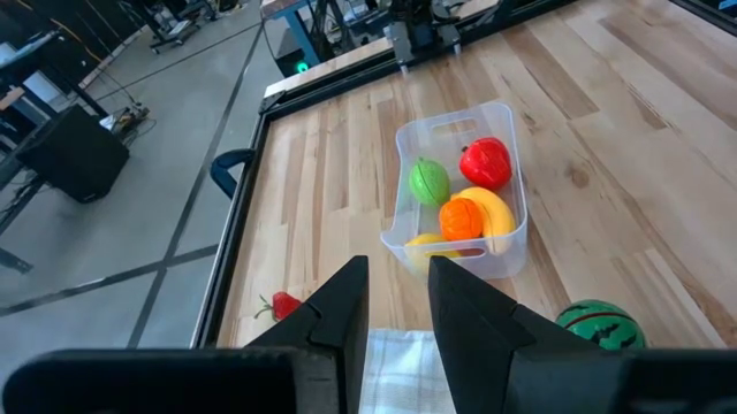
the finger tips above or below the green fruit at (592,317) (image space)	above
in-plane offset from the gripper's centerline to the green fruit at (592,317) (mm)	right: 151; down: 111
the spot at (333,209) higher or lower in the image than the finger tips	higher
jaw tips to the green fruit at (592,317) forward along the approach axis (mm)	131
